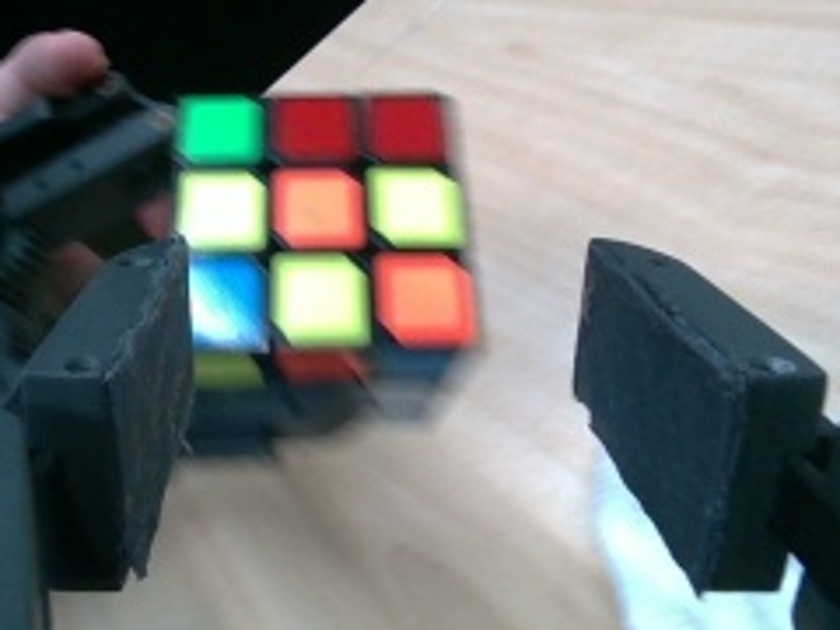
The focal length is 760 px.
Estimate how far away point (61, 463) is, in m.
0.07
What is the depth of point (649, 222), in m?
0.28
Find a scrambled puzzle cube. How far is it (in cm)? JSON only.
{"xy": [323, 222], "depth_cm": 14.8}
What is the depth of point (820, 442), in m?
0.07
